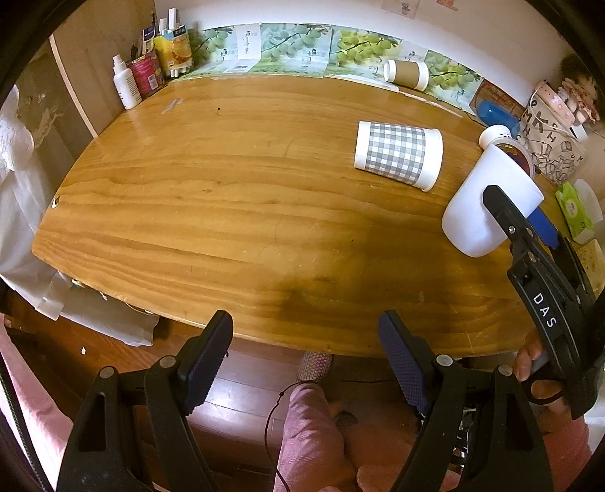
**In this picture, how far from the camera is the spot at (235, 234)? No need to be exact.**
About 20 centimetres.

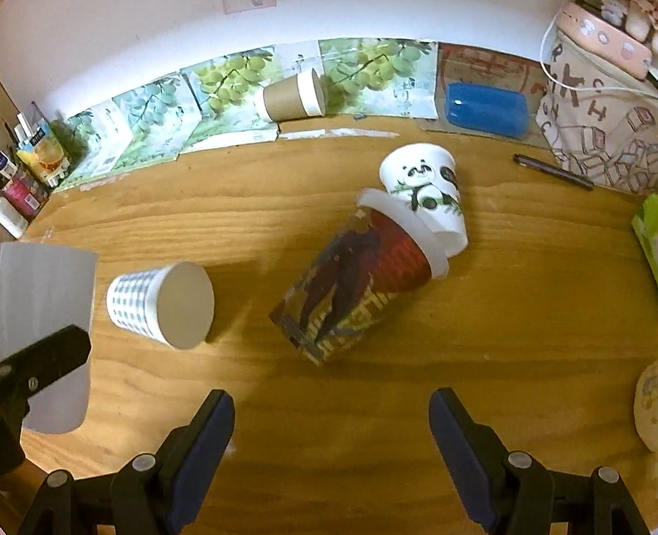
**In this picture, how far from the camera is the spot at (498, 278)? No need to be exact.**
About 27 centimetres.

